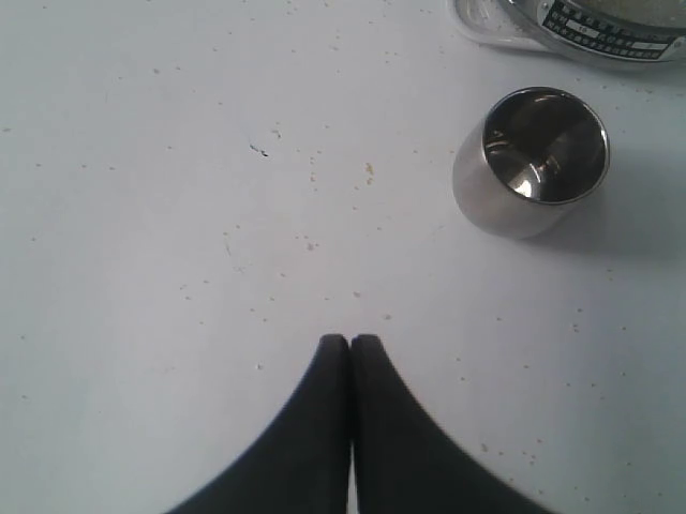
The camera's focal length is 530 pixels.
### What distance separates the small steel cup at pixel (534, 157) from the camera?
It's about 0.330 m away.

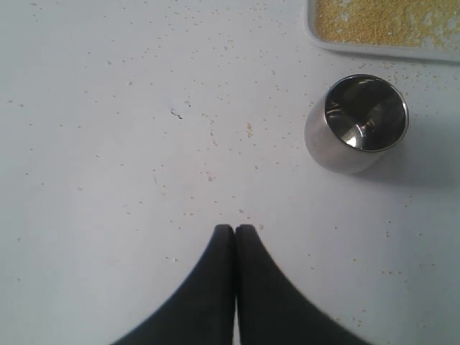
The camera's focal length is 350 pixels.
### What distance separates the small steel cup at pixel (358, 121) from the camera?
It's about 0.336 m away.

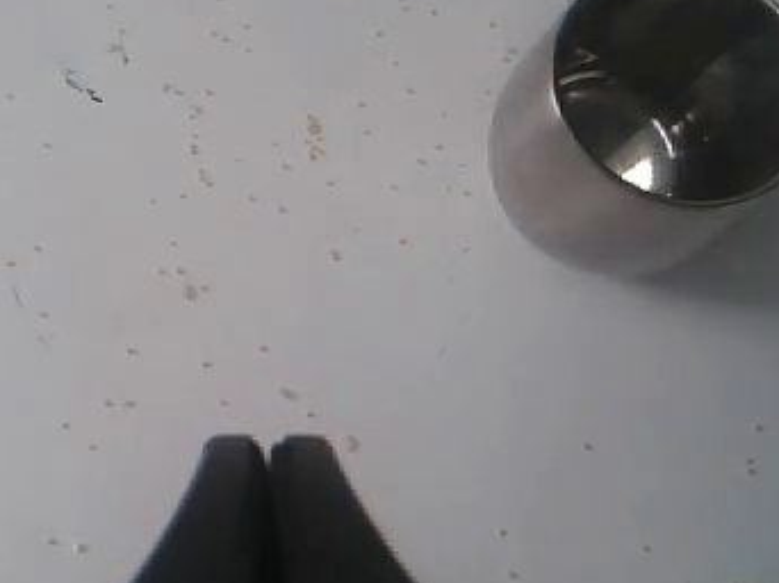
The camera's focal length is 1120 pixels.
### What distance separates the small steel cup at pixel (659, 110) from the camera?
It's about 0.336 m away.

